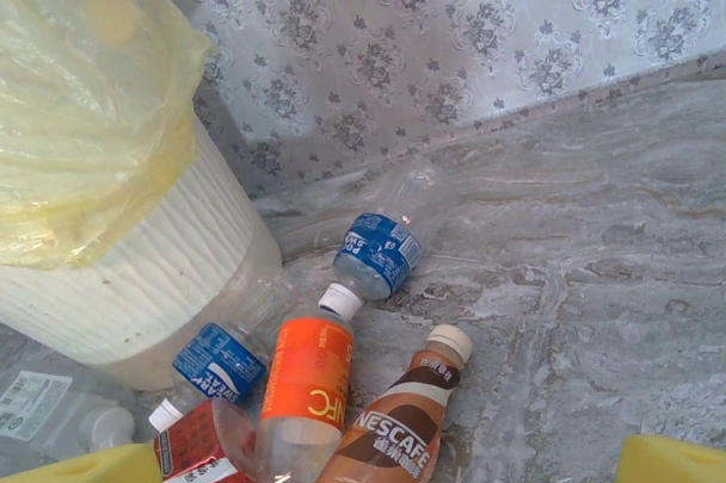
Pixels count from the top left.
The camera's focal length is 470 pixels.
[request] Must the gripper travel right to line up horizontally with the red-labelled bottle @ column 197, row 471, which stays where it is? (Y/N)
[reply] N.
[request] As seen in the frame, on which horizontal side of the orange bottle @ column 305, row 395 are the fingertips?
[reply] right
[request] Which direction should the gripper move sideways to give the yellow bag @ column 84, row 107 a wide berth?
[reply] right
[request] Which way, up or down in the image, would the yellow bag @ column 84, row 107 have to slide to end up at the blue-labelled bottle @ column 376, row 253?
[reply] down
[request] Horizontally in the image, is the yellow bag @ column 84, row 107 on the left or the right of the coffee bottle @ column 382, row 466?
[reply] left
